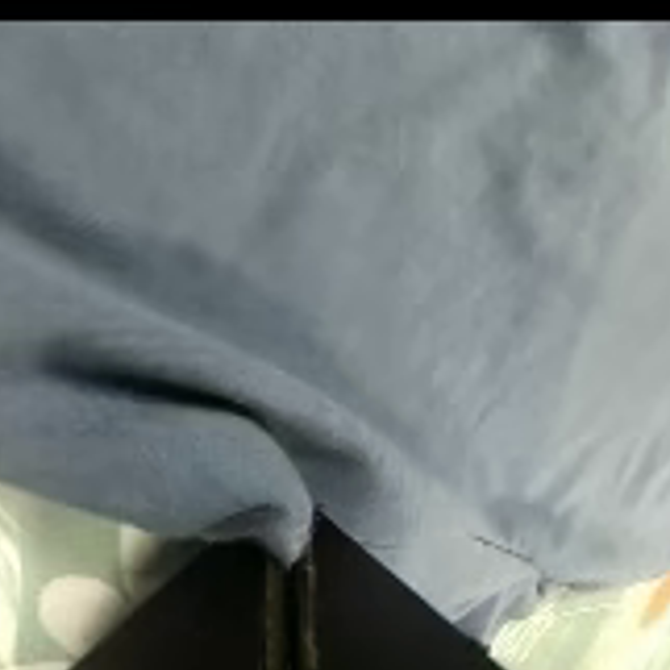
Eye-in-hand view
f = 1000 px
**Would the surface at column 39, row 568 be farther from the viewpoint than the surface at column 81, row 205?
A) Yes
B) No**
A

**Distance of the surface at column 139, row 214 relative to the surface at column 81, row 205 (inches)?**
0.4 in

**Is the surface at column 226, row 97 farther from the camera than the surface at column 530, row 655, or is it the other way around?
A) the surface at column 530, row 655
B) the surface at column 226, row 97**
A

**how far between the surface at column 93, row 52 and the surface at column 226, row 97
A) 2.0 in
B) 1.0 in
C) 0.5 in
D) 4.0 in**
B

